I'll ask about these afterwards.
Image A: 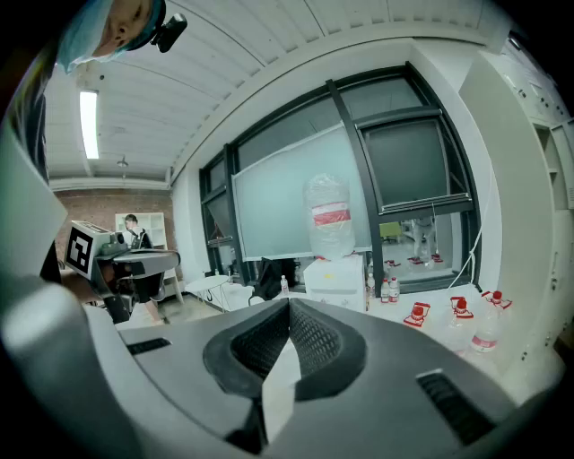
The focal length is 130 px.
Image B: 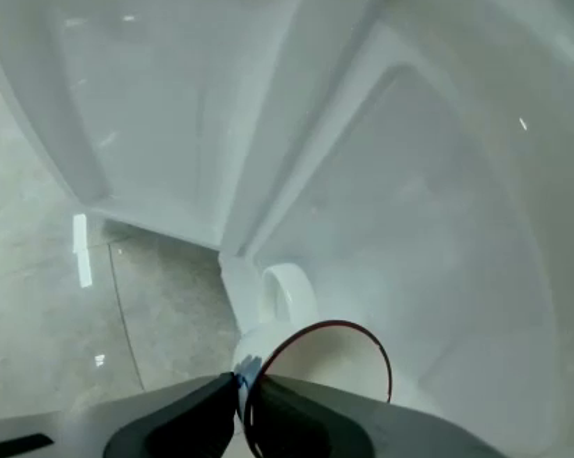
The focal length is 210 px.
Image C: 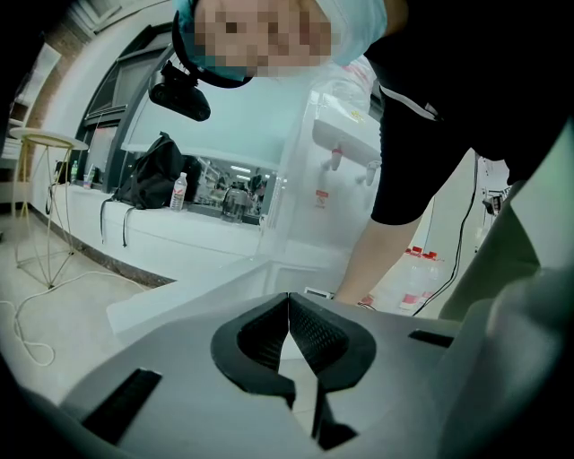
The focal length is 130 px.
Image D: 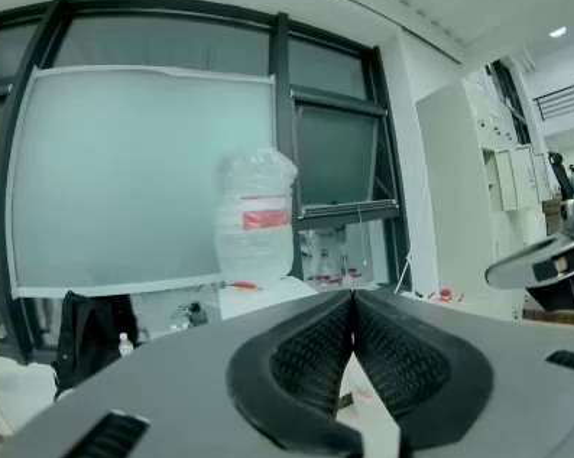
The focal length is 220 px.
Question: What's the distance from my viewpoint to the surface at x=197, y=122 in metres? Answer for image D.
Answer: I'd say 1.25 m.

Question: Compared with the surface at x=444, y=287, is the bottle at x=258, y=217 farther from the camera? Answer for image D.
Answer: No.

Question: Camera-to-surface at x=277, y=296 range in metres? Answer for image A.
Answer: I'd say 1.49 m.

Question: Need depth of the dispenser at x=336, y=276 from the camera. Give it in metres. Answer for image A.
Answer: The depth is 0.64 m.

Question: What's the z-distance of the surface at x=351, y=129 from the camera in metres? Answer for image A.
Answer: Roughly 1.01 m from the viewpoint.

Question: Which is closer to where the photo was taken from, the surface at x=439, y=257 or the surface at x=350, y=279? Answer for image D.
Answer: Looks like the surface at x=439, y=257.

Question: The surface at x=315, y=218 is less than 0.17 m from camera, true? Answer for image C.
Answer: No.

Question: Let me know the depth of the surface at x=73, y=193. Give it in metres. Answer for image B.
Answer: About 0.22 m.

